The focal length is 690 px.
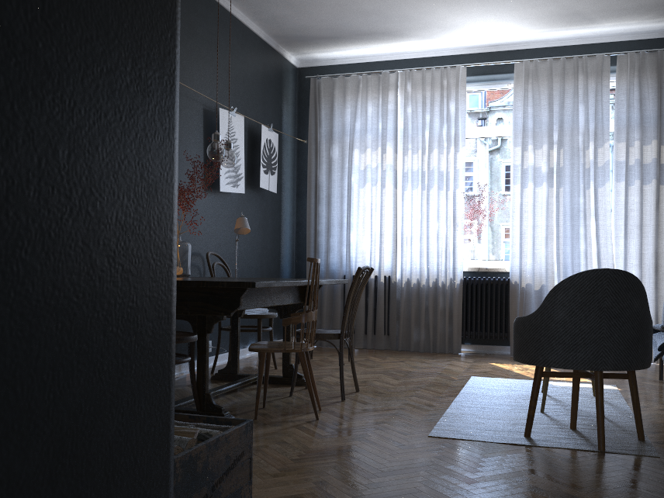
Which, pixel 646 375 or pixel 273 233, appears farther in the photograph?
pixel 273 233

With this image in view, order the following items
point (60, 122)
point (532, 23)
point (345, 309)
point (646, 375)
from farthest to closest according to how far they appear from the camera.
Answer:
1. point (532, 23)
2. point (646, 375)
3. point (345, 309)
4. point (60, 122)

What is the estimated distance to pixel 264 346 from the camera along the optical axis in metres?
3.64

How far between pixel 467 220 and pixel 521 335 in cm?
385

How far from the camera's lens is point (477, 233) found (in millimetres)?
6756

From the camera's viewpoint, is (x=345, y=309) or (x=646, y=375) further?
(x=646, y=375)

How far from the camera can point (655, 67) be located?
6.21 m

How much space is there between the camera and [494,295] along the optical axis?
6559 mm

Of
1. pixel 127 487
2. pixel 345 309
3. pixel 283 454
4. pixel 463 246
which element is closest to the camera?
pixel 127 487

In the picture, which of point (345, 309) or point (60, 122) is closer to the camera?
point (60, 122)

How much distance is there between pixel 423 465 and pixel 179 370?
2675 mm

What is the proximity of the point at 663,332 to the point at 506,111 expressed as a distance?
2.95 meters

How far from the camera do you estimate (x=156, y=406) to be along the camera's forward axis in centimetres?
141

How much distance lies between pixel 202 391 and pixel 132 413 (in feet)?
7.36

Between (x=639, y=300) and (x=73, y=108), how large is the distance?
2664 millimetres

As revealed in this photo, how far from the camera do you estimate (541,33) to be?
6441 mm

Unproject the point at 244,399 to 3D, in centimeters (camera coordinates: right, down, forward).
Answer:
(-53, 91, 412)

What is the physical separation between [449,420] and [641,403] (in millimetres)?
1399

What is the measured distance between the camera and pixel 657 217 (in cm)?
613

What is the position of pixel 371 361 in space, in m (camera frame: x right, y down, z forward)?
(0.34, 0.98, 5.98)

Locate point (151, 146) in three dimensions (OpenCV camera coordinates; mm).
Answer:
(-367, -207, 1400)

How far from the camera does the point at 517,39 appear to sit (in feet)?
21.7

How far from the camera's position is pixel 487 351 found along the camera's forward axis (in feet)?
22.0
